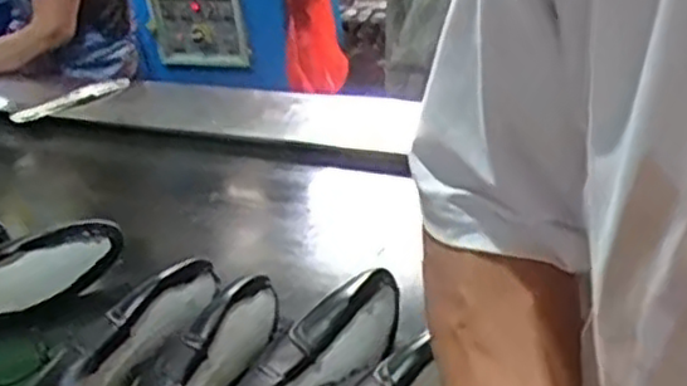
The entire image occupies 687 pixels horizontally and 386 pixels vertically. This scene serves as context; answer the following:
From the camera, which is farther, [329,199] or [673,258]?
[329,199]

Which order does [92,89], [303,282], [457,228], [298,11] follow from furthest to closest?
1. [298,11]
2. [92,89]
3. [303,282]
4. [457,228]

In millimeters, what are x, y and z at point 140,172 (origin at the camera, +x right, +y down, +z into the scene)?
(-351, -35, 1467)

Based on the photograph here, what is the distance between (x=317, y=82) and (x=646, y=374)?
2.717 meters

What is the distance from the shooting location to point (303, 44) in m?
2.896

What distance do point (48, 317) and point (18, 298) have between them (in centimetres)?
4.8

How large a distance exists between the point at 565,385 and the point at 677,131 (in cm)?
17.2

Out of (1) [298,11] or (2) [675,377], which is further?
(1) [298,11]

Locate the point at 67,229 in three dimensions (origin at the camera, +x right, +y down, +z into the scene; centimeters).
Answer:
(-36.8, 4.9, 113.4)

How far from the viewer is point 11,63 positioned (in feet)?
6.827

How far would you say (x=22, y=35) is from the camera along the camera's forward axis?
205.2 centimetres

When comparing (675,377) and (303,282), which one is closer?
(675,377)

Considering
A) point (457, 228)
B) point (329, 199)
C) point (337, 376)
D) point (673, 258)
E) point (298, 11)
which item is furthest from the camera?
point (298, 11)

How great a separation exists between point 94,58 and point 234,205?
2.656 feet

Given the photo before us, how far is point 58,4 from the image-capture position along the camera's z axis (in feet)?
6.805

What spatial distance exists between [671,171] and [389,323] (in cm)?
71.3

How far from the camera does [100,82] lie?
198.1cm

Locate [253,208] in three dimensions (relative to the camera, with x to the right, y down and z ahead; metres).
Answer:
(-0.166, 0.028, 1.563)

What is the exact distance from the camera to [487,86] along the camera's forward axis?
379 millimetres

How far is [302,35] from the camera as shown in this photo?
9.462 ft

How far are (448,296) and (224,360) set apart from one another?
1.711 ft

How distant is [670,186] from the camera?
260 millimetres

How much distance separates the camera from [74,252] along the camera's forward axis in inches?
44.89
